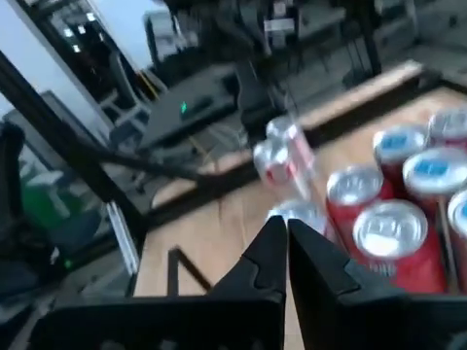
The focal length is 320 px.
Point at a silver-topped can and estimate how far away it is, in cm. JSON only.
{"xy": [286, 180], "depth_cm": 52.3}
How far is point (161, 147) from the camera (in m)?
1.066
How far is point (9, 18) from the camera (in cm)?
284.2
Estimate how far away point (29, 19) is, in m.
2.976
